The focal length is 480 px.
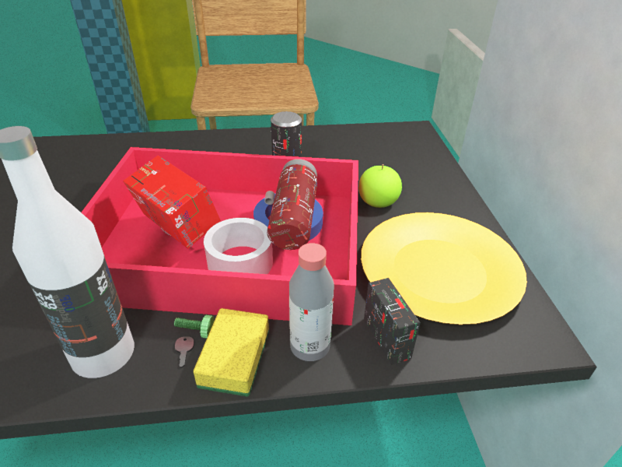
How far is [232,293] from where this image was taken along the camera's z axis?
2.037 feet

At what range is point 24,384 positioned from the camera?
0.564 metres

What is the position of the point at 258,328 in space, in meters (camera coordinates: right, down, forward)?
(-0.065, 0.116, 0.592)

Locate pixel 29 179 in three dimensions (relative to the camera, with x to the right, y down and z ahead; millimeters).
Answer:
(-249, -48, 424)

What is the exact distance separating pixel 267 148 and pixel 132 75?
52.43 inches

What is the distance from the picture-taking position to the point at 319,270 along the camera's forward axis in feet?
1.698

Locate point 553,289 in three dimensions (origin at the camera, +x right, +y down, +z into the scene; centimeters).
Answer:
(42.8, 9.8, 84.8)

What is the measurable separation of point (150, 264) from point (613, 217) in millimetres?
681

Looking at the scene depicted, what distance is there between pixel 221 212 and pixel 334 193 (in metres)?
0.203

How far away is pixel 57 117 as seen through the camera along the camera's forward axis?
255.9 cm

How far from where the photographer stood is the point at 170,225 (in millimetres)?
679

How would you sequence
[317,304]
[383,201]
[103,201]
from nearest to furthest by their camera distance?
[317,304] < [103,201] < [383,201]

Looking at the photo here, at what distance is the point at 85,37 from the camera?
6.154 feet

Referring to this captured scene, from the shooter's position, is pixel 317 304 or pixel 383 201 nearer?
pixel 317 304

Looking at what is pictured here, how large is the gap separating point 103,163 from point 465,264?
2.305ft

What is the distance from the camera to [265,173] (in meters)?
0.846

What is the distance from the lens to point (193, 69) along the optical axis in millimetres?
2402

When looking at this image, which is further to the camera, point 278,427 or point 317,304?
point 278,427

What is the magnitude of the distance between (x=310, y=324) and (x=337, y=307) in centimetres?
7.9

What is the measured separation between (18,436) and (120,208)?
377 mm

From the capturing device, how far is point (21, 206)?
440 mm

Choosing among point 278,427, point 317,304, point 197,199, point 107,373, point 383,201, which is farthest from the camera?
point 278,427
